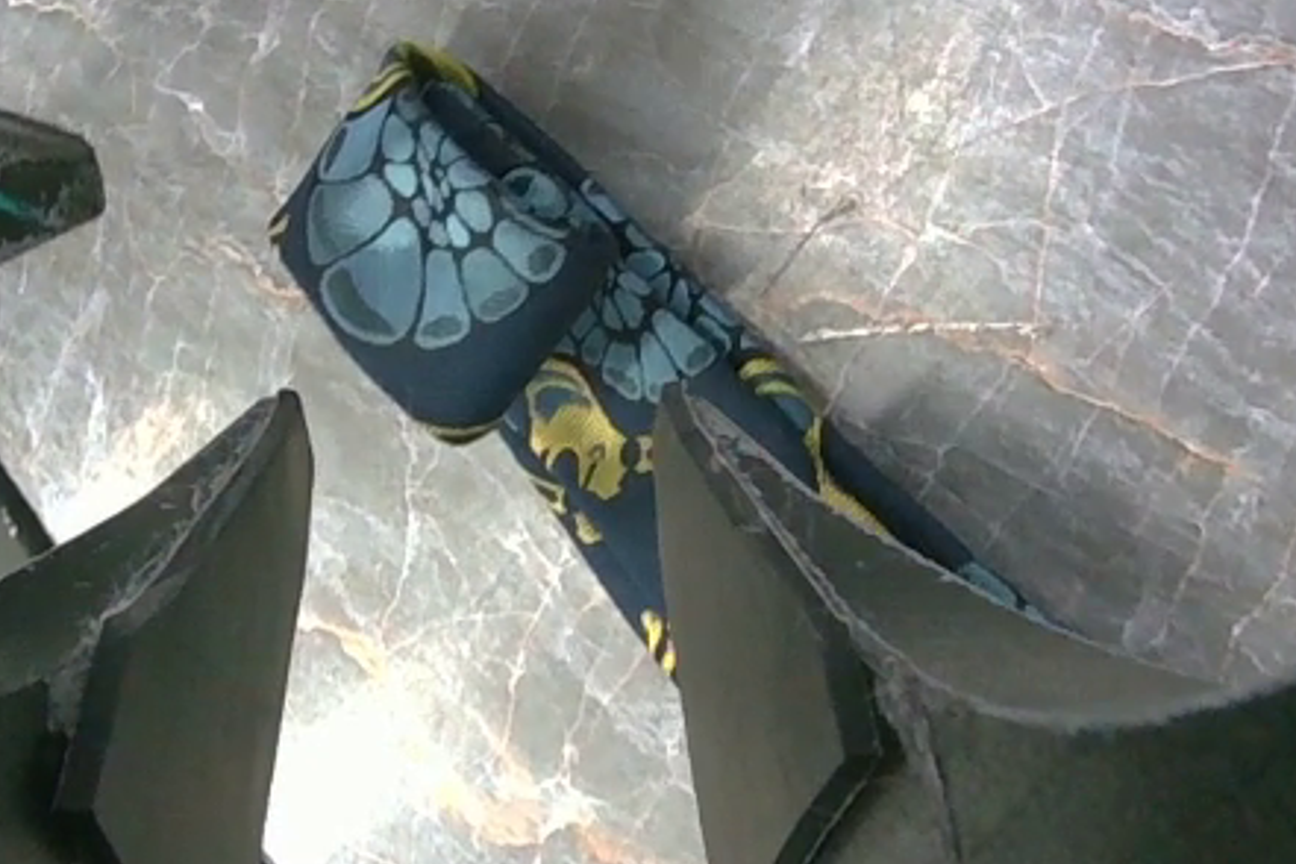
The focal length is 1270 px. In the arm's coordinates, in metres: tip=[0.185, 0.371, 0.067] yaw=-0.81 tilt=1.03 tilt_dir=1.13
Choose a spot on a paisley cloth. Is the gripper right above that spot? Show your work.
Paisley cloth: pixel (512, 307)
Where the gripper would land: (647, 401)
Offset right in the image ≈ -0.008 m
Offset up in the image ≈ 0.015 m
Image right, in the arm's axes = (cos(yaw), sin(yaw)) = (cos(-0.81), sin(-0.81)) = (0.689, -0.724)
Image up, in the arm's axes = (-sin(yaw), cos(yaw)) = (0.724, 0.689)
Move = offset right × image right + offset up × image up = -0.008 × (0.689, -0.724) + 0.015 × (0.724, 0.689) = (0.005, 0.016) m
Target = tip + move = (0.185, 0.371) + (0.005, 0.016) = (0.190, 0.387) m
Length of the move = √(0.005² + 0.016²) = 0.017 m
Lined up (within 0.02 m)? 0.017 < 0.02, so yes
